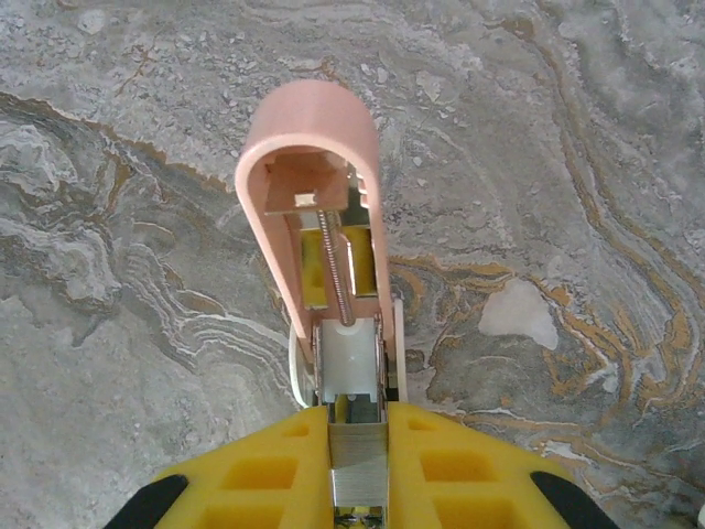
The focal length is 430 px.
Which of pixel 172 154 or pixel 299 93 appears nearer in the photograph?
pixel 299 93

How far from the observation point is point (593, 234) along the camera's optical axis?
122 mm

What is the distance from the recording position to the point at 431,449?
0.234ft

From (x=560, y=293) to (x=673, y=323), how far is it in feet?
0.099

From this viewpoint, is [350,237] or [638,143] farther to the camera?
[638,143]

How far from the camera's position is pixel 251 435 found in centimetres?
7.8

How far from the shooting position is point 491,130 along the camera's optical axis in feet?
0.430

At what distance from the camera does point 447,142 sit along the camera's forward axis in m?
0.132

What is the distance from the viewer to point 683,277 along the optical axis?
0.117m

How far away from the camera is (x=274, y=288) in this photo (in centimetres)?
13.0

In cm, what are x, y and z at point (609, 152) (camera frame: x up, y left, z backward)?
(3.3, -7.5, -12.5)

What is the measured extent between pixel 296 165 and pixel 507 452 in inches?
2.24

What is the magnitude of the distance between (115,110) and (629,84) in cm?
16.7

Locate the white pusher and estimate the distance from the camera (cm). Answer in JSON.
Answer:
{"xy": [353, 364], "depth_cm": 9.9}

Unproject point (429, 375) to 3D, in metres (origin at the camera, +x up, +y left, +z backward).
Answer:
(-0.031, -0.021, -0.120)

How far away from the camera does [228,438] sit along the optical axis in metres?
0.123

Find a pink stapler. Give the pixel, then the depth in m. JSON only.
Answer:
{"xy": [315, 209], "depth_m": 0.068}

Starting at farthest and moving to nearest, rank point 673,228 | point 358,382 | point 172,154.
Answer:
point 172,154, point 673,228, point 358,382
